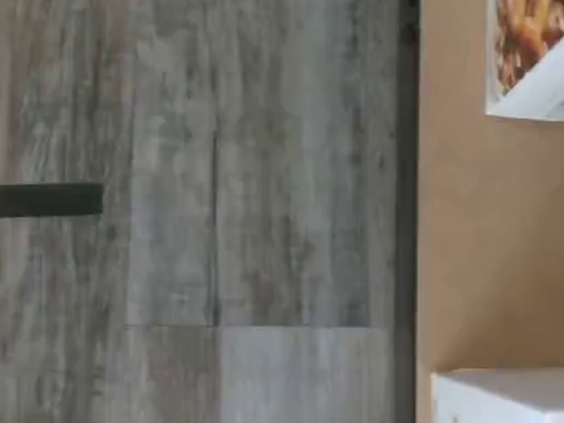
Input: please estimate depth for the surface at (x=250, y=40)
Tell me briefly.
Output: Its depth is about 48.3 cm.
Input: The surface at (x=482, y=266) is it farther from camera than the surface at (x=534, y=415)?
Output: yes
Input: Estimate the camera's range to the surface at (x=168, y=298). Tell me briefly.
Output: Depth: 46.0 cm.
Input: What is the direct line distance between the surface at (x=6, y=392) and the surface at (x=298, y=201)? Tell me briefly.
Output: About 19.1 cm, straight-line.
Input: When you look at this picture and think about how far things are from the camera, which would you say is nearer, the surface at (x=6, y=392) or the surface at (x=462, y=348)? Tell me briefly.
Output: The surface at (x=462, y=348) is the nearer one.
